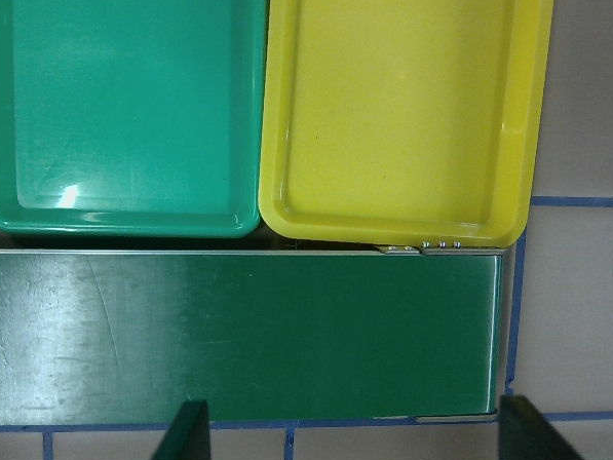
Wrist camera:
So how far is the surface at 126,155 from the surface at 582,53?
approx. 466 millimeters
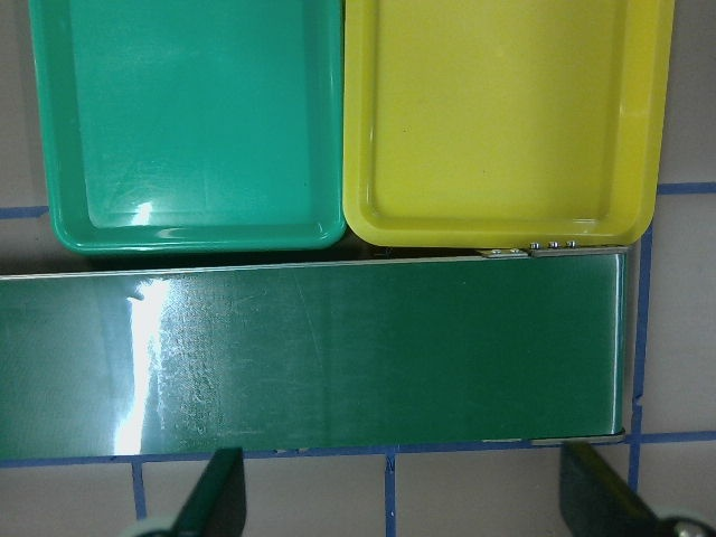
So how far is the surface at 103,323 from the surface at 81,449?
approx. 110 millimeters
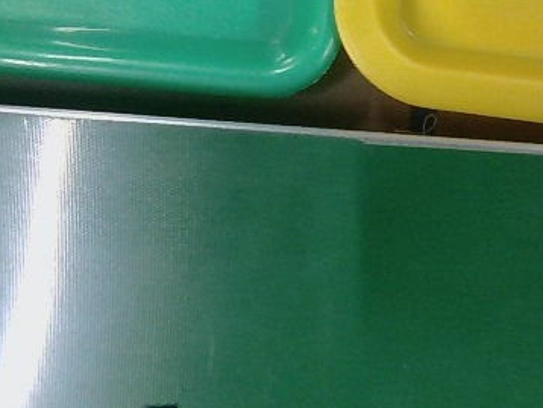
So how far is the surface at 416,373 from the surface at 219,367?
approx. 60 millimeters
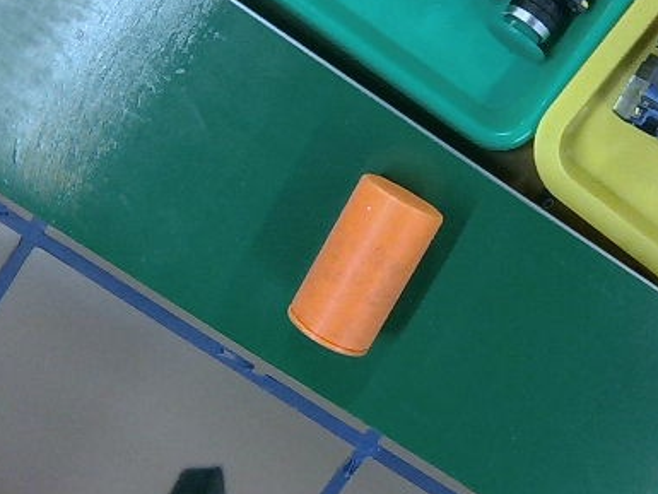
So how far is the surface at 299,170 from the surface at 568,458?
approx. 215 millimeters
